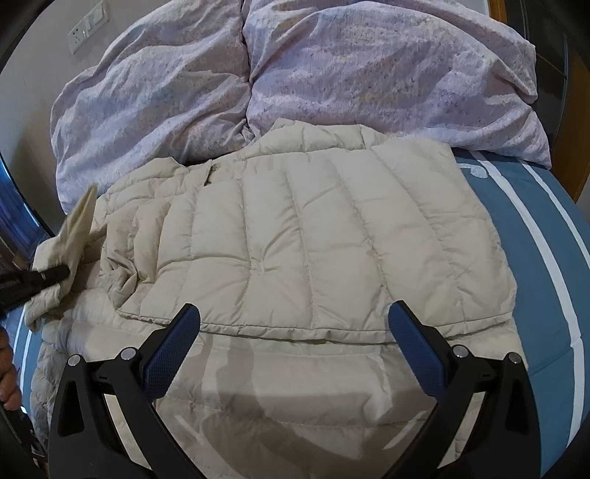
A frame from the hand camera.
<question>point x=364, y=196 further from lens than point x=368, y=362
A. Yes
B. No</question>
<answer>A</answer>
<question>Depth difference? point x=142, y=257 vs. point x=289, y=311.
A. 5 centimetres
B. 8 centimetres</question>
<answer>A</answer>
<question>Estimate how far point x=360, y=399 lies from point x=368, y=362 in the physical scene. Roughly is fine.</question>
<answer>2 centimetres.</answer>
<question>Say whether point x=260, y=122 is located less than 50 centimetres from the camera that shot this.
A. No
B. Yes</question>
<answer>B</answer>
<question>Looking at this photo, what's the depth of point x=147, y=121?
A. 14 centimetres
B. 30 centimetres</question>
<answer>B</answer>
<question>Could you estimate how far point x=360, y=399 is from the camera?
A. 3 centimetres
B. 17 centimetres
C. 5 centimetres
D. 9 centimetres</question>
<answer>D</answer>
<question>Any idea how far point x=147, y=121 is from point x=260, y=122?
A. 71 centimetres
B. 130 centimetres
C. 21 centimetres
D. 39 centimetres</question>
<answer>C</answer>
